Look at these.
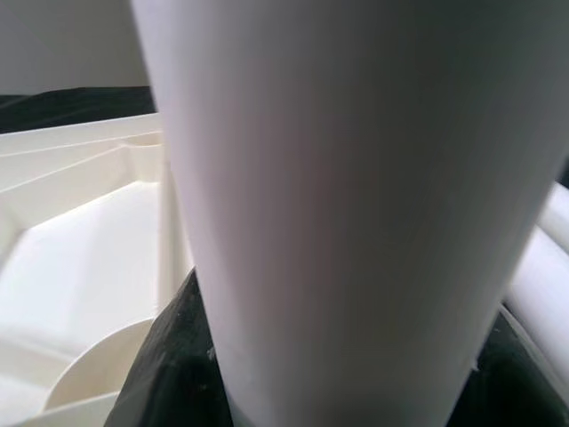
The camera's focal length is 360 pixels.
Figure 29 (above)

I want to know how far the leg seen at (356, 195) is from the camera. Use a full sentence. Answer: The picture puts the leg seen at (356, 195) at a depth of 47 mm.
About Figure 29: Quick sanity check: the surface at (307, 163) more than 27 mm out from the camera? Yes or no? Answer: yes
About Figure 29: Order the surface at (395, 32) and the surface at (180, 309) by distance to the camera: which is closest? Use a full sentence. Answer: Between the surface at (395, 32) and the surface at (180, 309), the one more in the foreground is the surface at (395, 32).
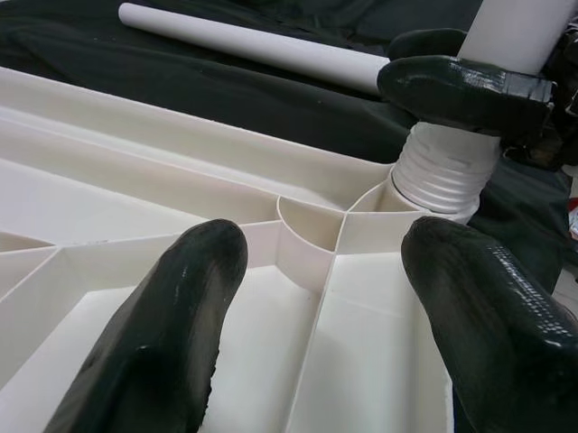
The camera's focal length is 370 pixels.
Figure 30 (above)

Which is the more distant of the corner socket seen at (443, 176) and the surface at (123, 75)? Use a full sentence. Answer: Ranking the corner socket seen at (443, 176) and the surface at (123, 75) by depth, the farther comes out as the surface at (123, 75).
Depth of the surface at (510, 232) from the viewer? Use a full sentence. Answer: The picture puts the surface at (510, 232) at a depth of 241 mm.
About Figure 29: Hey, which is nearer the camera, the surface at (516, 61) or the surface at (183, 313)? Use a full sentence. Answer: Measured from the camera, the closer of the surface at (516, 61) and the surface at (183, 313) is the surface at (516, 61).
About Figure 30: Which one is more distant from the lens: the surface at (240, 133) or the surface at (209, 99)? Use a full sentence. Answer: Between the surface at (240, 133) and the surface at (209, 99), the more distant from the lens is the surface at (209, 99).
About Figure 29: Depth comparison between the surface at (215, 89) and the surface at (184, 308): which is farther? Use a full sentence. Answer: Of the surface at (215, 89) and the surface at (184, 308), the one with the larger depth is the surface at (184, 308).
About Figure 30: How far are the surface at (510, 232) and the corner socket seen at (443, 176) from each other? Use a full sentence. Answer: The actual distance between the surface at (510, 232) and the corner socket seen at (443, 176) is close to 91 mm.
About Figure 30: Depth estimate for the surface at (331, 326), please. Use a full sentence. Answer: The depth of the surface at (331, 326) is 151 mm.
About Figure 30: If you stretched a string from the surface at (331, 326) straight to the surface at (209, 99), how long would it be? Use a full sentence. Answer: The Euclidean distance from the surface at (331, 326) to the surface at (209, 99) measures 221 mm.
